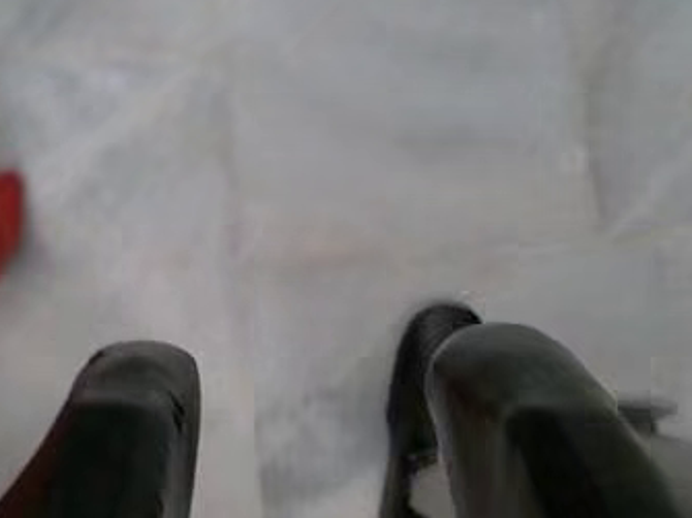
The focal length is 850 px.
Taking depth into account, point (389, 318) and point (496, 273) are 88 millimetres apart.
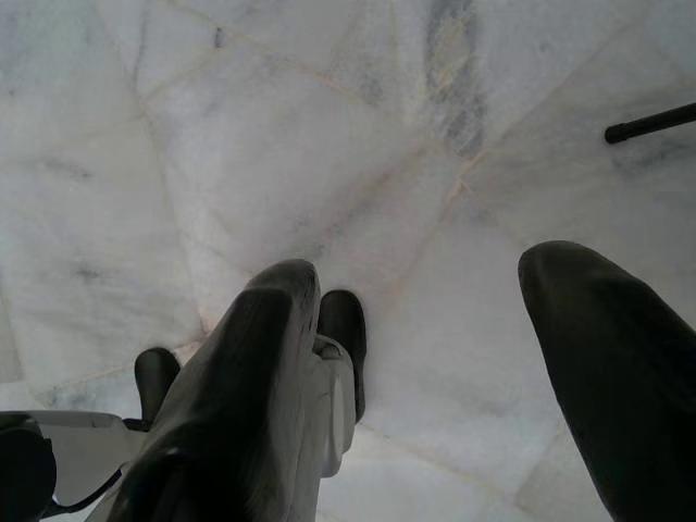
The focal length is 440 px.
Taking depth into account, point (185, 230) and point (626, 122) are 640 millimetres apart.
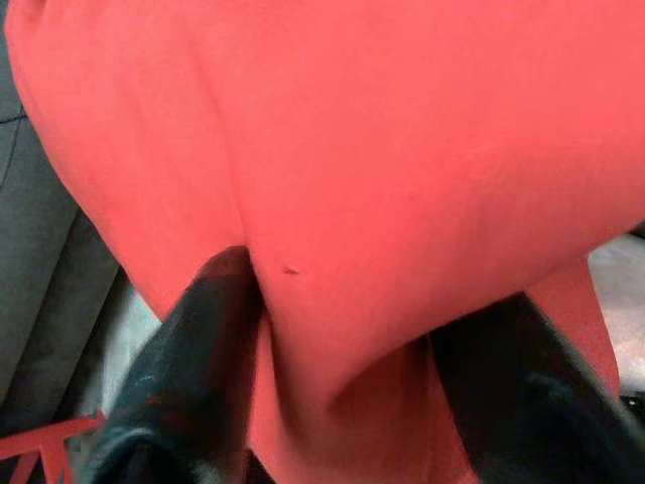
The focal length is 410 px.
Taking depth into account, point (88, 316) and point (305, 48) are 1006 millimetres apart.
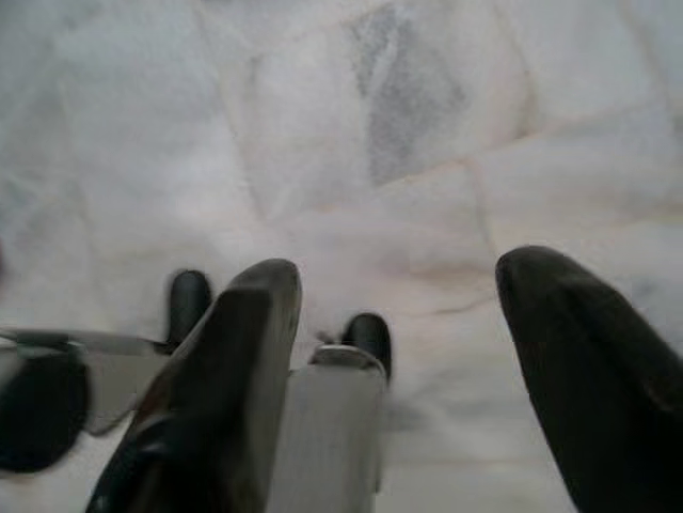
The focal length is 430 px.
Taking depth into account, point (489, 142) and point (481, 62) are 113 millimetres apart.
